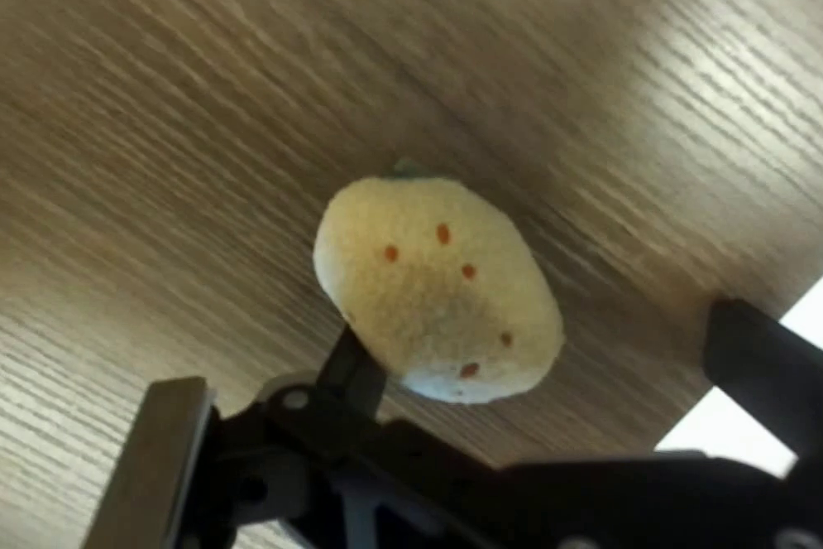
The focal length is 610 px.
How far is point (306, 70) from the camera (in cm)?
13.6
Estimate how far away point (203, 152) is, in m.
0.141
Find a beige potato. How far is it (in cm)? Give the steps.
Position in the image: (439, 284)
Edge pixels: (361, 342), (518, 231)
Apparent size = √((518 - 361)² + (342 - 231)²) = 192 px
Actual size ≈ 4.2 cm
Depth = focal length · actual size / apparent size = 610 · 4.2 / 192 = 13.3 cm
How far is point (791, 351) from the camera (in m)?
0.125
